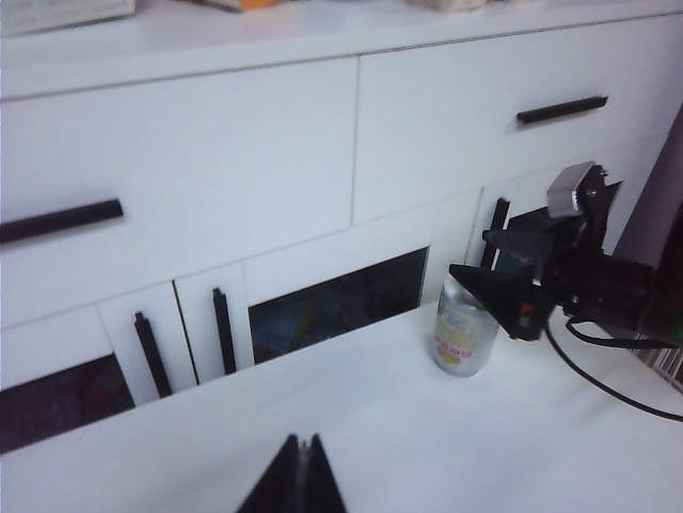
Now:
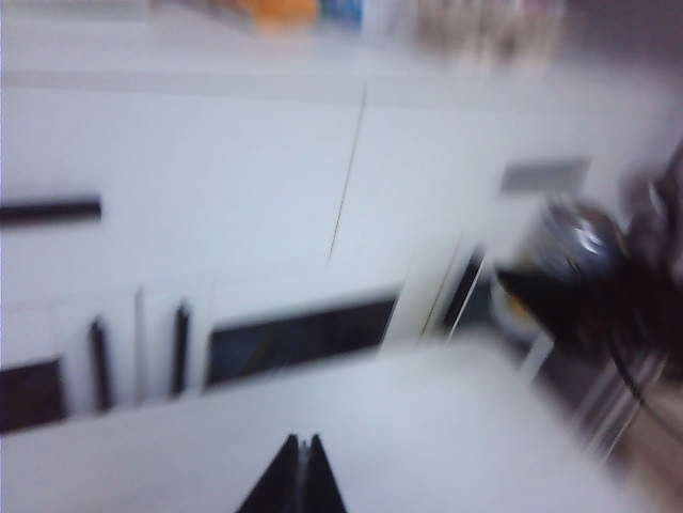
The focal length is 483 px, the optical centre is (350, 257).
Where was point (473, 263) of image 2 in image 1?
[500, 209]
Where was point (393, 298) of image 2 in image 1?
[424, 251]
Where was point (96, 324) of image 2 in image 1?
[142, 313]
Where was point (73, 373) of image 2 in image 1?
[130, 362]
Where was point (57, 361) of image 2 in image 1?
[114, 353]
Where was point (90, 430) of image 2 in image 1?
[153, 411]
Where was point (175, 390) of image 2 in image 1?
[227, 367]
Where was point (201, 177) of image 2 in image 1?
[211, 161]
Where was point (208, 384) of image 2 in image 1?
[257, 358]
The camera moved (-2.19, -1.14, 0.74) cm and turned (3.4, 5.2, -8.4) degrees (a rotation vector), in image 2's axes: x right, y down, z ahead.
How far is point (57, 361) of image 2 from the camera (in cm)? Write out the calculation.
In image 1: (114, 353)
Lens distortion: small
Without the rotation = (114, 353) rotated by (-3.4, -5.2, 8.4) degrees = (39, 348)
Parallax in x = 39 − 57 = -18 px
Pixels from centre = 39 − 350 = -311 px
Depth = (focal length × move right − pixels from centre × move ahead) / parallax = (483 × (-2.19) − (-311) × 0.74) / (-18) = (-1057.77 − (-230.14)) / (-18) = -827.63 / (-18) = 46.0 cm
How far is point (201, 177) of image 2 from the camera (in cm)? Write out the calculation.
In image 1: (211, 161)
Lens distortion: small
Without the rotation = (211, 161) rotated by (-3.4, -5.2, 8.4) degrees = (178, 165)
Parallax in x = 178 − 201 = -23 px
Pixels from centre = 178 − 350 = -172 px
Depth = (focal length × move right − pixels from centre × move ahead) / parallax = (483 × (-2.19) − (-172) × 0.74) / (-23) = (-1057.77 − (-127.28)) / (-23) = -930.49 / (-23) = 40.5 cm
